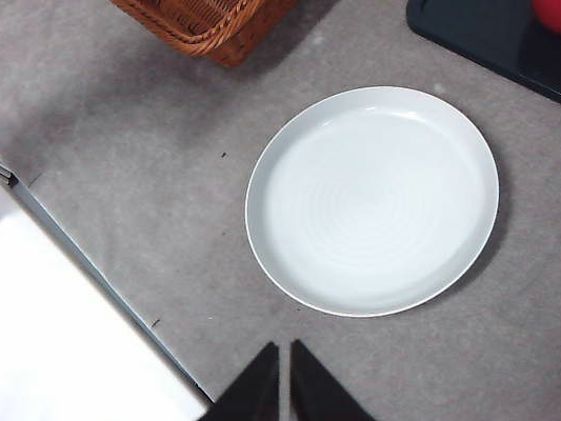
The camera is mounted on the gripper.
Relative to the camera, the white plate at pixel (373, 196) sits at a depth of 0.36m.
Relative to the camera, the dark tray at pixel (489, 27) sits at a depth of 0.38m.
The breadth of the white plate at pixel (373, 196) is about 0.18m.
